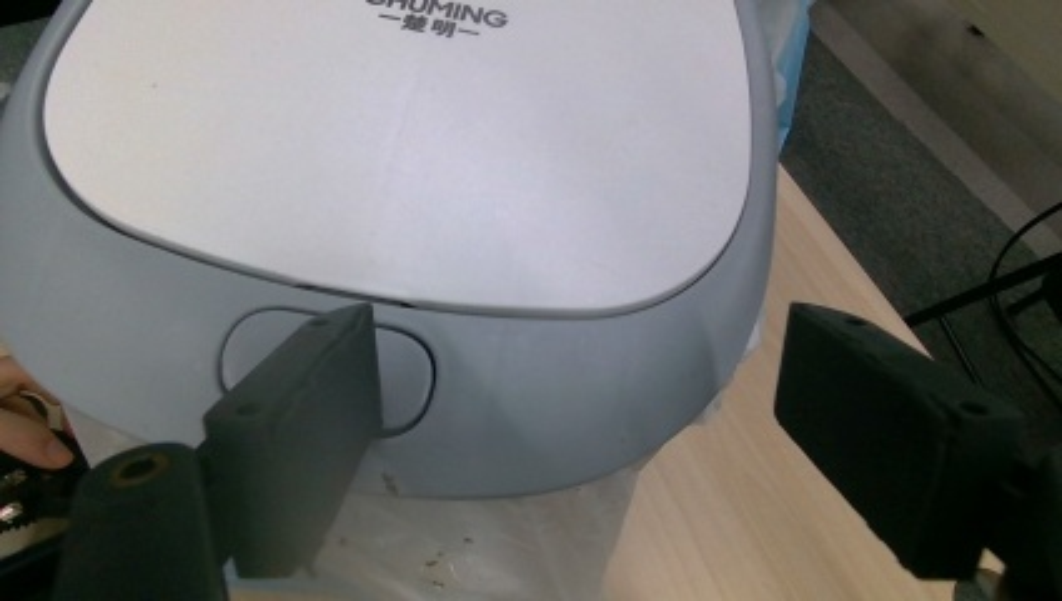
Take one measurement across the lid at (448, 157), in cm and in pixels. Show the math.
Real size ≈ 15.8 cm
Edges: (53, 157), (747, 157)
Size in pixels = 747 - 53 = 694 px
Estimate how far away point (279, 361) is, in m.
0.073
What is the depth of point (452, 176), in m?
0.105
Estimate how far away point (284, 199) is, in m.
0.100
